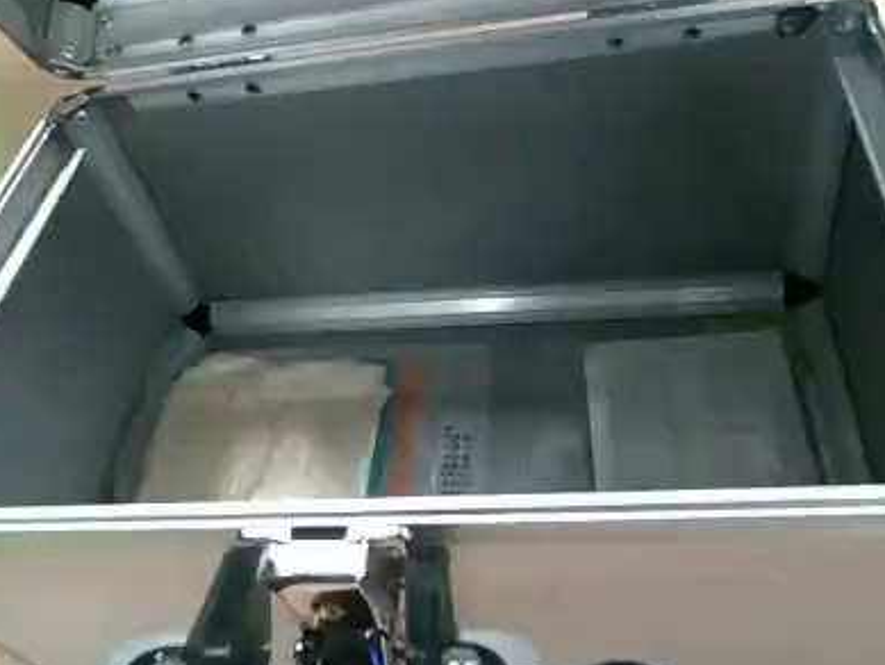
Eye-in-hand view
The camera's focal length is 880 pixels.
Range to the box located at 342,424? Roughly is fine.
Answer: 311 mm.
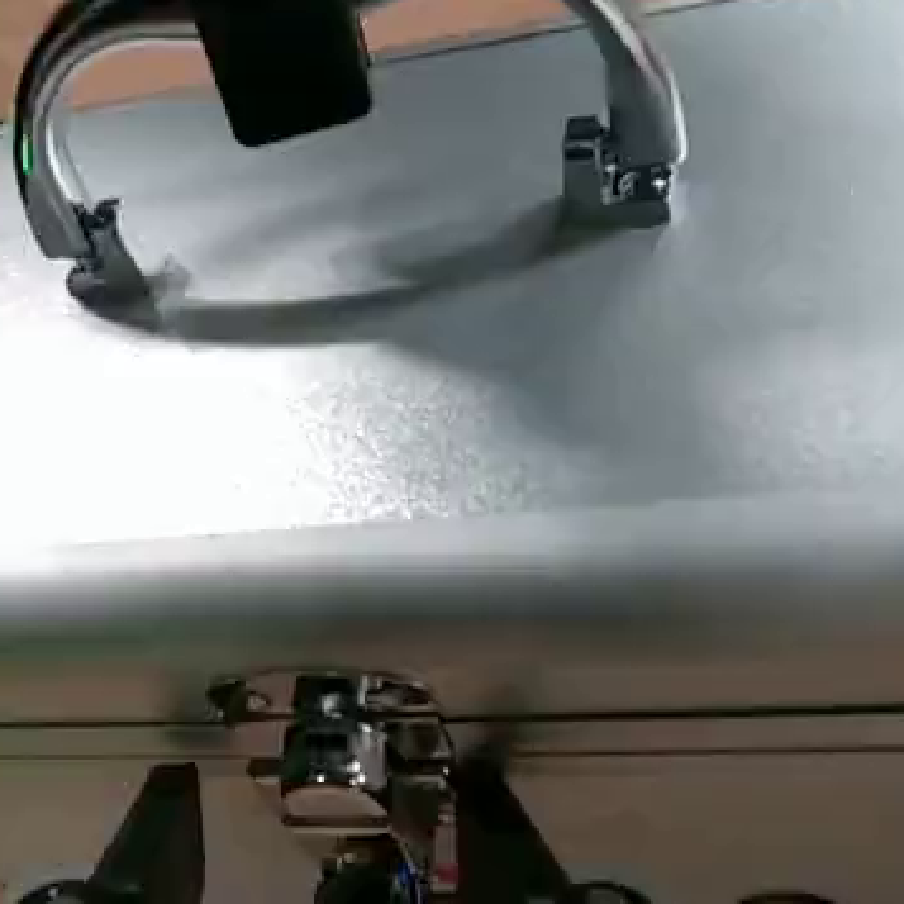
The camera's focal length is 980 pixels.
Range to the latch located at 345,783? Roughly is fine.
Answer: 132 mm.
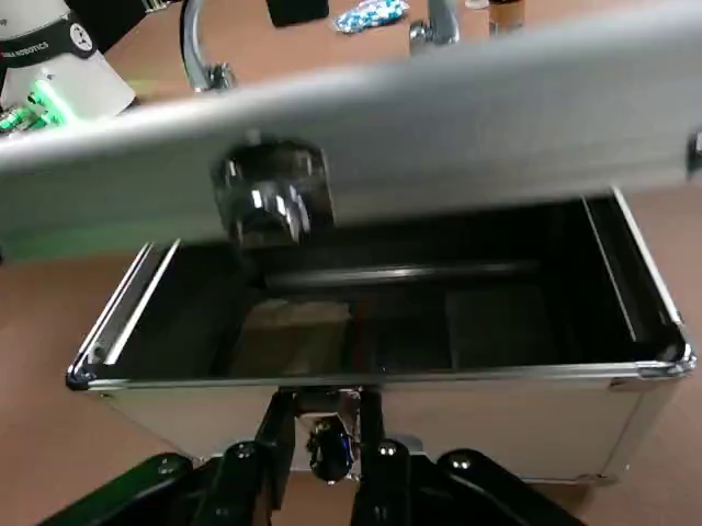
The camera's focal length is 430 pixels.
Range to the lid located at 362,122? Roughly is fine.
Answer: 123 mm.
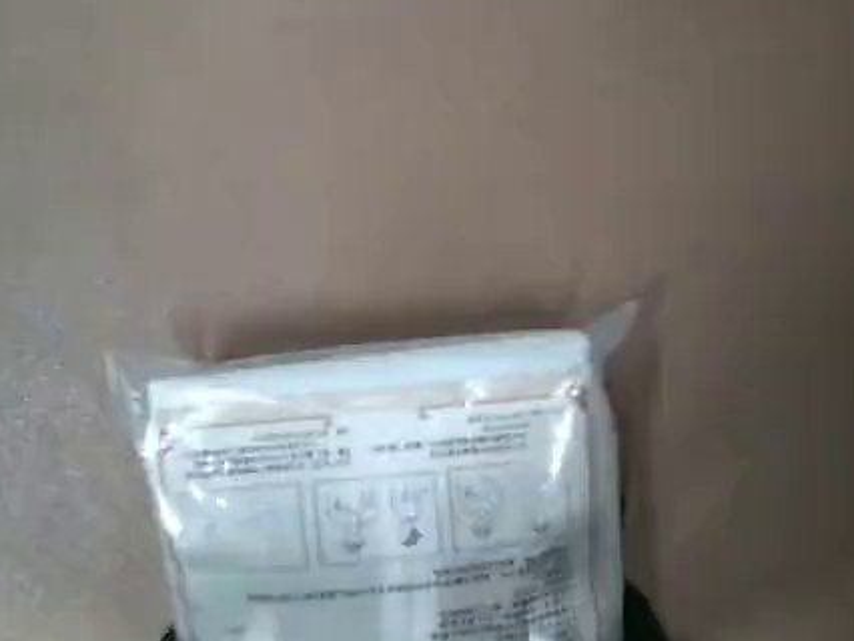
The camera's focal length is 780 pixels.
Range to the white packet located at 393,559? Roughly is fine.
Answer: 114 mm.
